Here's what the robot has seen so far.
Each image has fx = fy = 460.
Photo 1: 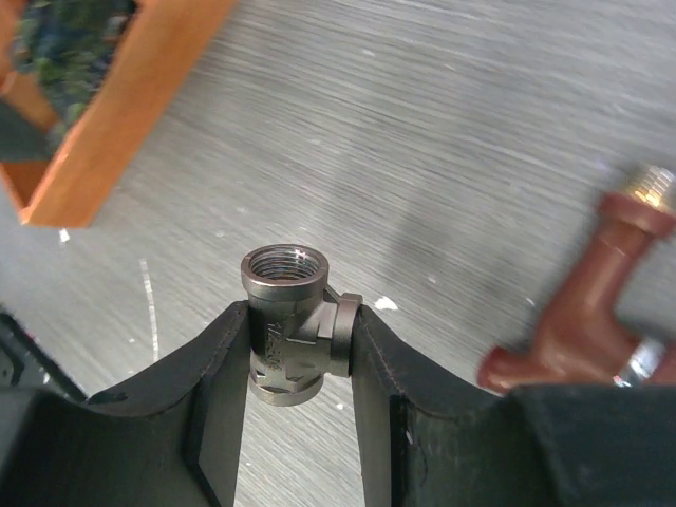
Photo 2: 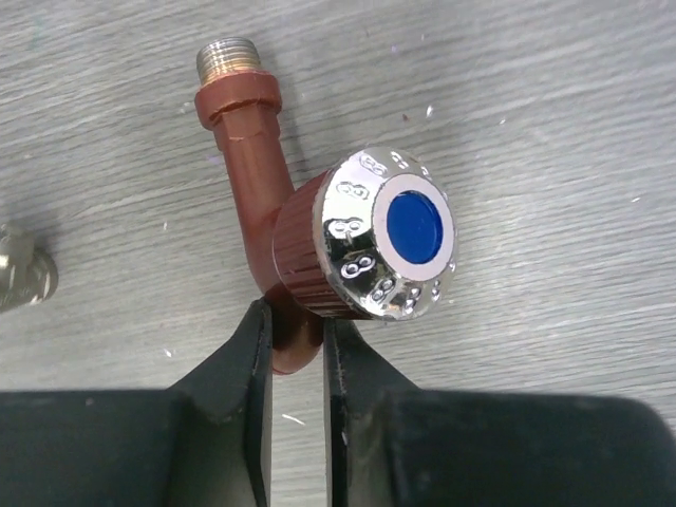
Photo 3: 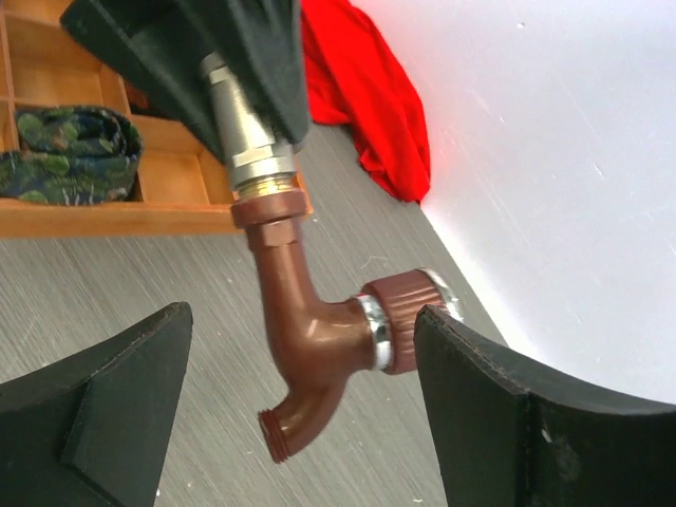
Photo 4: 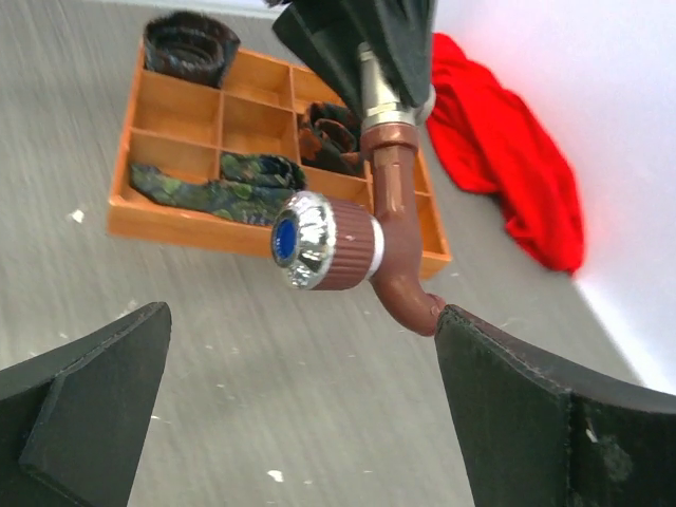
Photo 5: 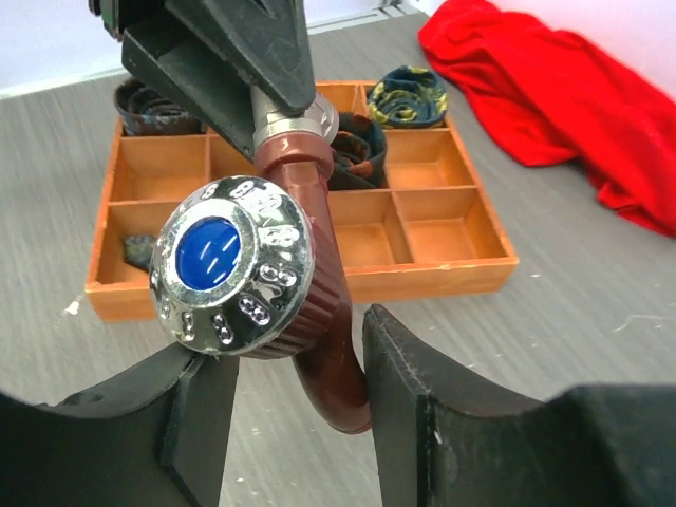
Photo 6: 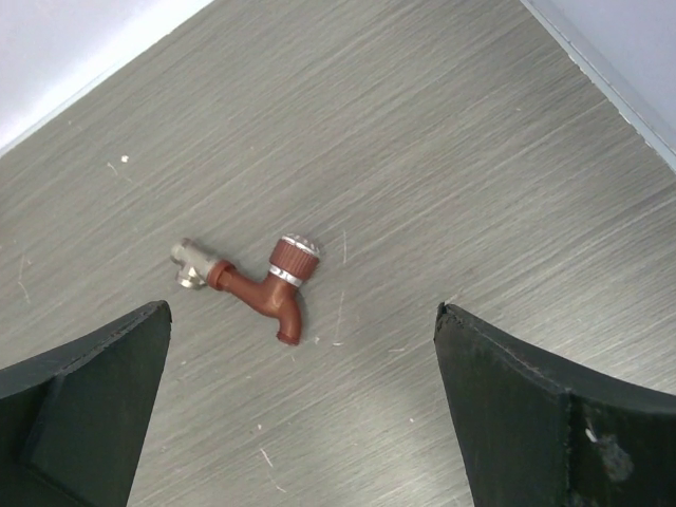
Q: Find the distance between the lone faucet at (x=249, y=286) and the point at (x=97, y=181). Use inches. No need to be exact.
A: It comes to 9 inches.
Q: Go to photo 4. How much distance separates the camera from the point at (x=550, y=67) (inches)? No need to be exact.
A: The camera is 26 inches from the point at (x=550, y=67).
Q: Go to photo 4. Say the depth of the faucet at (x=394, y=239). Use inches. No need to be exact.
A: That's 8 inches.
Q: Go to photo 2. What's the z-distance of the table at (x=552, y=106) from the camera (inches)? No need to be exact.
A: About 7 inches.
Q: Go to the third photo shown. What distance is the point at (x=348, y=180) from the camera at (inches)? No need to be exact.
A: The point at (x=348, y=180) sits about 24 inches away.
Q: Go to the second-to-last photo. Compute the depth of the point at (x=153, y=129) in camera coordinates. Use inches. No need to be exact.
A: Roughly 17 inches from the viewpoint.
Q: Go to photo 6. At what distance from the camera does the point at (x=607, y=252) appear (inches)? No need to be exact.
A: It's 14 inches away.
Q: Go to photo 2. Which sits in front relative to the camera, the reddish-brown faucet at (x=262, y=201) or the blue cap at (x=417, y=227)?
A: It looks like the blue cap is nearer.
